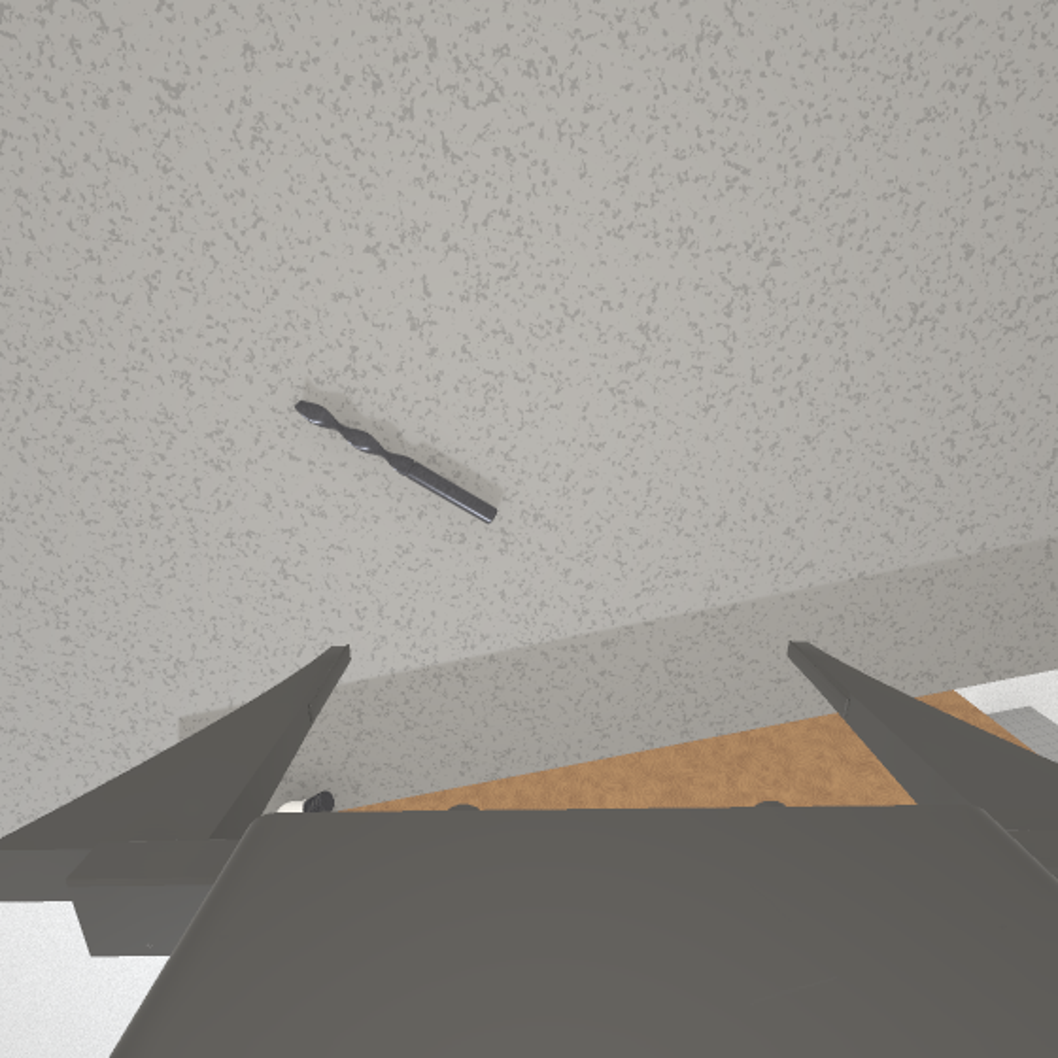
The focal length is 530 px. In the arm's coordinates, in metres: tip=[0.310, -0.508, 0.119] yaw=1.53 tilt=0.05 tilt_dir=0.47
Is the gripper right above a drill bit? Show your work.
Drill bit: at (401, 463)
Spot straight below the gripper: (539, 496)
Gap right in the picture ~ -0.061 m
Gap up in the picture ~ 0.018 m
Picture right, in the arm's axes = (cos(yaw), sin(yaw)) = (cos(1.53), sin(1.53)) = (0.041, 0.999)
Picture up, in the arm's axes = (-sin(yaw), cos(yaw)) = (-0.999, 0.041)
Move = gap right * picture right + gap up * picture up = -0.061 * (0.041, 0.999) + 0.018 * (-0.999, 0.041) = (-0.020, -0.060) m
Goal = tip + move = (0.310, -0.508) + (-0.020, -0.060) = (0.290, -0.568) m
Distance to move = sqrt((-0.020)**2 + (-0.060)**2) = 0.063 m
Lined up (within 0.02 m)? 0.063 >= 0.02, so no
